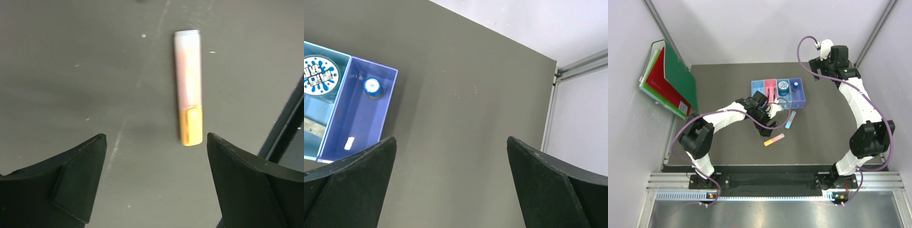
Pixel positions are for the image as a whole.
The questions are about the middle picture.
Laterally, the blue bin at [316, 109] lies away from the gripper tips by 24.7 centimeters left.
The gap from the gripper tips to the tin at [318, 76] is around 25.2 centimeters.
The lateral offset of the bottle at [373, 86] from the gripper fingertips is 13.1 centimeters left.
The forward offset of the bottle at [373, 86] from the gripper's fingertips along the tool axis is 15.1 centimeters.
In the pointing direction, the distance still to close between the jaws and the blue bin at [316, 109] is 14.2 centimeters.
